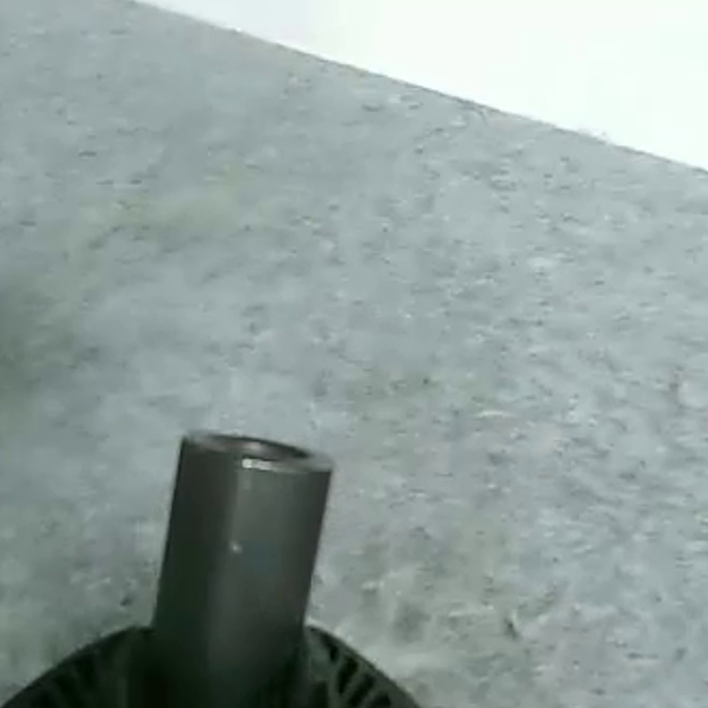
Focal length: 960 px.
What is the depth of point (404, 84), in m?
0.478
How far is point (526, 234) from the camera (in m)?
0.377
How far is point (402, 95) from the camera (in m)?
0.469
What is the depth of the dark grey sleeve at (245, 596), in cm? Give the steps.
Actual size ≈ 1.9 cm
Opposite edges: (159, 582), (305, 606)
Size in pixels = sqrt((305 - 159)^2 + (606 - 582)^2) = 148 px
Depth = focal length * actual size / size in pixels = 960 * 1.9 / 148 = 12.3 cm
